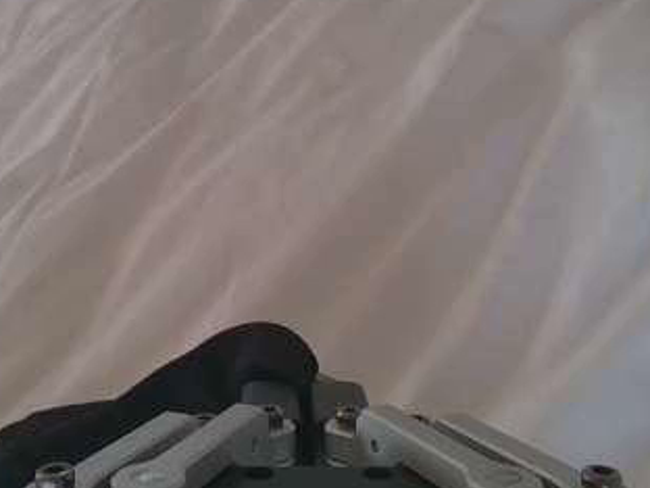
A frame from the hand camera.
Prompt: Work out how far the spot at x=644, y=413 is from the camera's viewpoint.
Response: The spot at x=644, y=413 is at a depth of 0.332 meters.

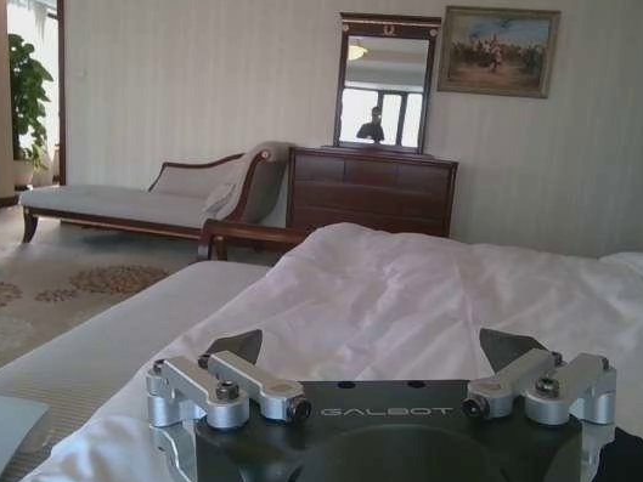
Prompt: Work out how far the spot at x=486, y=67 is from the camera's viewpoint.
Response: The spot at x=486, y=67 is at a depth of 3.365 meters.

